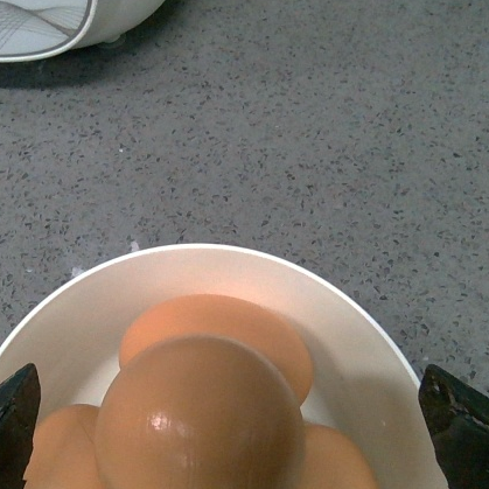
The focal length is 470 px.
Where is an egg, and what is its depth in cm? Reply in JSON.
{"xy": [200, 442], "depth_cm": 7.7}
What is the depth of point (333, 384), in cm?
13.2
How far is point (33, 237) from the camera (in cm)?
19.1
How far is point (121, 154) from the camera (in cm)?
21.1
